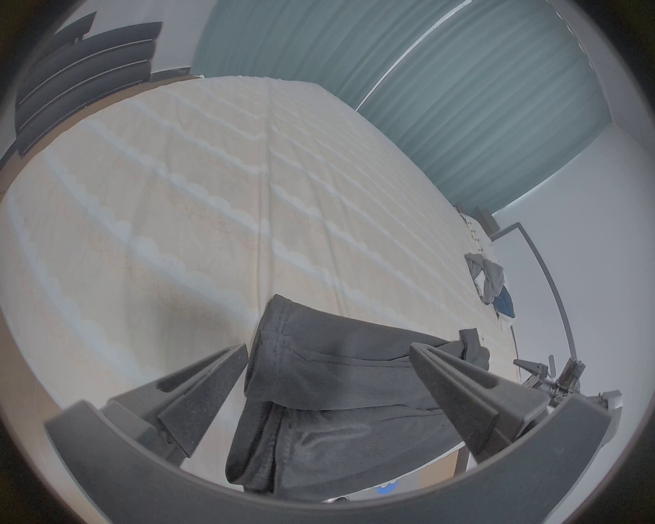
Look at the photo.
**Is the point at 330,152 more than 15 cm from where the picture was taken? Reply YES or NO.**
YES

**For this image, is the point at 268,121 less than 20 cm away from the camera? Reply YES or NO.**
NO

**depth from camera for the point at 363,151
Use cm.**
About 48.7 cm

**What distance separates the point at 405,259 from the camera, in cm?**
About 31.8 cm

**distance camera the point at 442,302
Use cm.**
About 33.6 cm

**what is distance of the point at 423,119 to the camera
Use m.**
About 1.054 m

